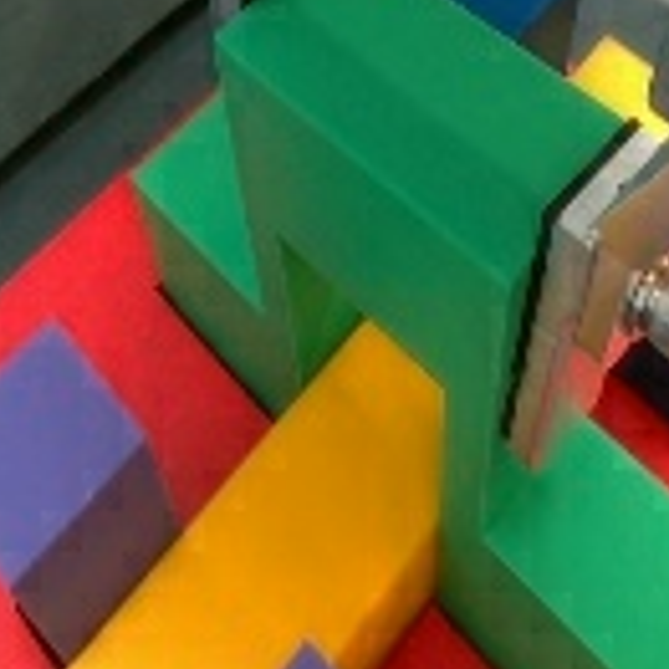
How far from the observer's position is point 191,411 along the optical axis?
0.209 m

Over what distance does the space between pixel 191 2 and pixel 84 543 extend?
267 mm

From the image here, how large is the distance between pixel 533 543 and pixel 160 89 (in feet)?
0.812

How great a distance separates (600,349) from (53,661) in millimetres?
132

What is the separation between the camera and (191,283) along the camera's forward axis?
20.9 centimetres

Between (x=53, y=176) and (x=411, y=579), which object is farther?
(x=53, y=176)

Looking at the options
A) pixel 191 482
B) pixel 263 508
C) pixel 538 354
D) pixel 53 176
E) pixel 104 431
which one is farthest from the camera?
pixel 53 176

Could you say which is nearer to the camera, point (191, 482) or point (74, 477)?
point (74, 477)

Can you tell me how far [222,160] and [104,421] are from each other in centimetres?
8.0

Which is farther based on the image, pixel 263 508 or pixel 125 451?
pixel 263 508

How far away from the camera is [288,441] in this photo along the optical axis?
17.0 centimetres

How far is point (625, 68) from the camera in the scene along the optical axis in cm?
21.4

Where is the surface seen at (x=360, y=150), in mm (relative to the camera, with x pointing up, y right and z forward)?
(21, 4, 124)

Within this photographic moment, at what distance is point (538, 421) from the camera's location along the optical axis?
0.128m

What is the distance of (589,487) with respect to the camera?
0.157 metres

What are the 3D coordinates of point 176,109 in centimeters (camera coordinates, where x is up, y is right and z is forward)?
(6.9, -6.5, 33.9)

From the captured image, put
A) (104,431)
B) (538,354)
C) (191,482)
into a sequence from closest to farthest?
(538,354)
(104,431)
(191,482)

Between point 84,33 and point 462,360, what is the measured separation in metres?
0.257

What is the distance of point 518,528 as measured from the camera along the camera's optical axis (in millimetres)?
153

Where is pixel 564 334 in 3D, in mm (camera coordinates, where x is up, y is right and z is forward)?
(0, 33, 116)

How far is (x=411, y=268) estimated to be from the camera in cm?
12.6

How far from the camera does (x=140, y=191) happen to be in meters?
0.206

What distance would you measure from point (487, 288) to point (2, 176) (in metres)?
0.269
